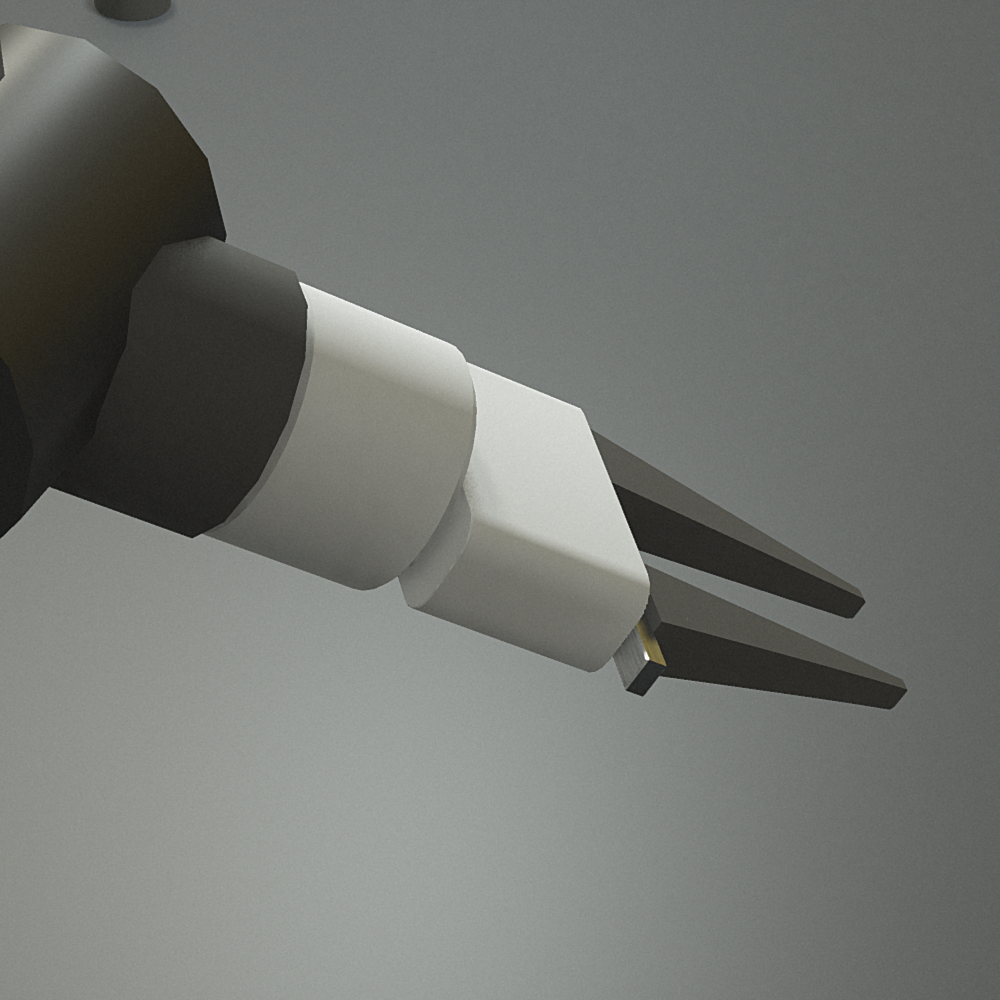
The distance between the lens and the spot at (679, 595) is 0.79 meters.
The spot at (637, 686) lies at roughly 0.77 meters from the camera.
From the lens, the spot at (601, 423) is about 1.10 meters away.
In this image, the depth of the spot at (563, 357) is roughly 1.13 meters.
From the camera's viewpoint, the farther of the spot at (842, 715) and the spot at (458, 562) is the spot at (842, 715).
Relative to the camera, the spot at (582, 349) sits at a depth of 1.13 meters.
